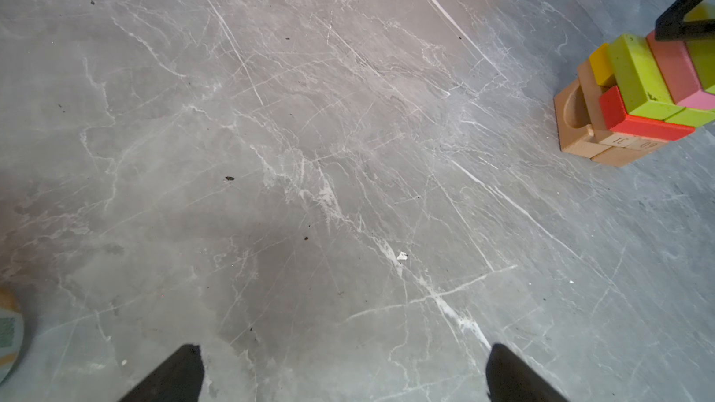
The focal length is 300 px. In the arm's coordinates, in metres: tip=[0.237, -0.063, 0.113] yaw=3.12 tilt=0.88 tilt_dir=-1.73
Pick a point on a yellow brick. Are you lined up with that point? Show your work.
Yellow brick: at (600, 66)
Going straight down, the gripper lands at: (314, 345)
Offset right in the picture ≈ 0.224 m
Offset up in the picture ≈ 0.194 m
Picture right, in the arm's axes = (cos(yaw), sin(yaw)) = (cos(3.12), sin(3.12)) = (-1.000, 0.022)
Picture up, in the arm's axes = (-sin(yaw), cos(yaw)) = (-0.022, -1.000)
Move = offset right × picture right + offset up × picture up = 0.224 × (-1.000, 0.022) + 0.194 × (-0.022, -1.000) = (-0.228, -0.189) m
Goal = tip + move = (0.237, -0.063) + (-0.228, -0.189) = (0.009, -0.252) m
Distance to move = √((-0.228)² + (-0.189)²) = 0.296 m
Lined up (within 0.02 m)? 0.296 ≥ 0.02, so no
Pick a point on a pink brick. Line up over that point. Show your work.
Pink brick: at (677, 70)
Going straight down, the gripper lands at: (314, 345)
Offset right in the picture ≈ 0.238 m
Offset up in the picture ≈ 0.161 m
Picture right, in the arm's axes = (cos(yaw), sin(yaw)) = (cos(3.12), sin(3.12)) = (-1.000, 0.022)
Picture up, in the arm's axes = (-sin(yaw), cos(yaw)) = (-0.022, -1.000)
Move = offset right × picture right + offset up × picture up = 0.238 × (-1.000, 0.022) + 0.161 × (-0.022, -1.000) = (-0.242, -0.156) m
Goal = tip + move = (0.237, -0.063) + (-0.242, -0.156) = (-0.005, -0.219) m
Distance to move = √((-0.242)² + (-0.156)²) = 0.288 m
Already lined up (within 0.02 m)? 0.288 ≥ 0.02, so no
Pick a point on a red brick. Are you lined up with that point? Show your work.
Red brick: at (638, 121)
Going straight down, the gripper lands at: (314, 345)
Offset right in the picture ≈ 0.227 m
Offset up in the picture ≈ 0.139 m
Picture right, in the arm's axes = (cos(yaw), sin(yaw)) = (cos(3.12), sin(3.12)) = (-1.000, 0.022)
Picture up, in the arm's axes = (-sin(yaw), cos(yaw)) = (-0.022, -1.000)
Move = offset right × picture right + offset up × picture up = 0.227 × (-1.000, 0.022) + 0.139 × (-0.022, -1.000) = (-0.230, -0.134) m
Goal = tip + move = (0.237, -0.063) + (-0.230, -0.134) = (0.007, -0.197) m
Distance to move = √((-0.230)² + (-0.134)²) = 0.266 m
Lined up (within 0.02 m)? 0.266 ≥ 0.02, so no
